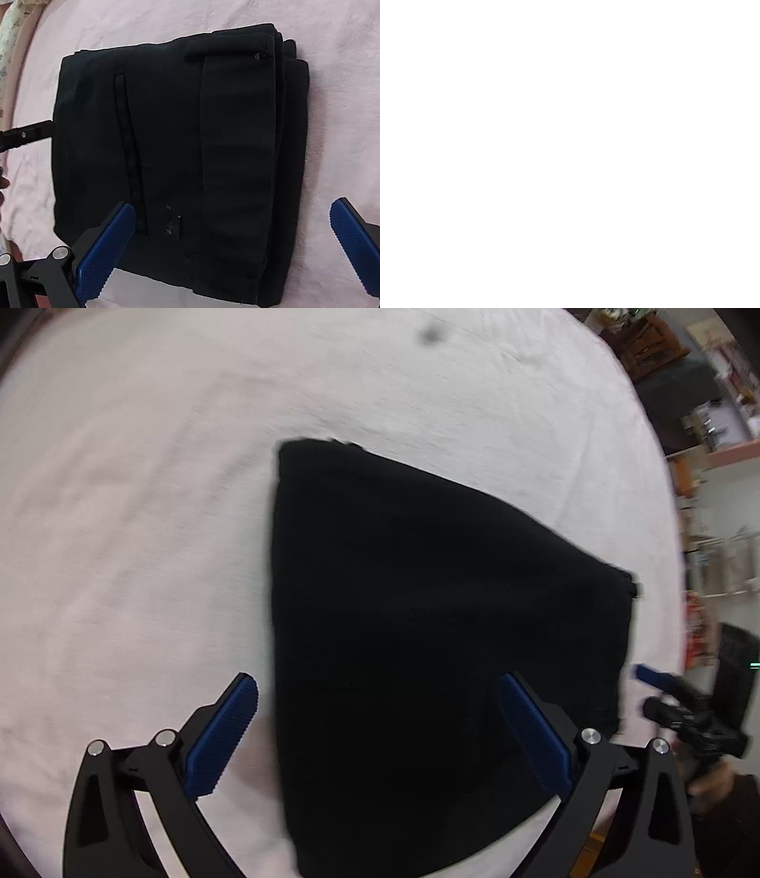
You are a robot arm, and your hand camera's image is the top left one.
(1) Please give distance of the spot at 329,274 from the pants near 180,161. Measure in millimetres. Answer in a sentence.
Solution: As the crow flies, the spot at 329,274 to the pants near 180,161 is 147 millimetres.
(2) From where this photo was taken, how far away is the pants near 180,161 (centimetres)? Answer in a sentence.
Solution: The distance from the camera to the pants near 180,161 is 16.4 centimetres.
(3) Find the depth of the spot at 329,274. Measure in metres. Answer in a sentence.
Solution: The distance from the camera to the spot at 329,274 is 0.147 metres.
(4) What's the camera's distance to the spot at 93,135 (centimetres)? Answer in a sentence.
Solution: The depth of the spot at 93,135 is 21.0 centimetres.
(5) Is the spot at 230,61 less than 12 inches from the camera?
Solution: Yes
